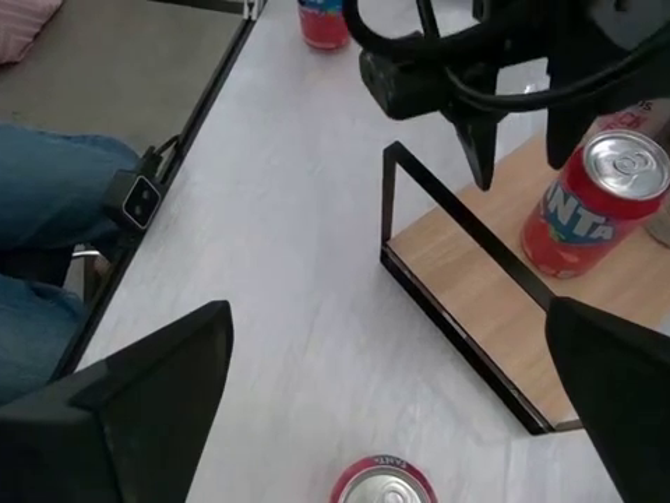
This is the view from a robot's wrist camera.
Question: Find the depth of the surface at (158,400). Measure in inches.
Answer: 2.9 inches.

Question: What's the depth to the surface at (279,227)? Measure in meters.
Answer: It's roughly 0.472 meters from the lens.

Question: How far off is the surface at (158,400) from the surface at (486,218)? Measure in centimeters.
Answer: Roughly 37.5 centimeters in a straight line.

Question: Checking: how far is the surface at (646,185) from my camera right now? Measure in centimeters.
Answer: Roughly 28.4 centimeters from the viewpoint.

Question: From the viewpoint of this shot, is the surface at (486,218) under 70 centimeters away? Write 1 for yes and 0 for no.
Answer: 1

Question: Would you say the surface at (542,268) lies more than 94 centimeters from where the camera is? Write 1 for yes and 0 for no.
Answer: 0

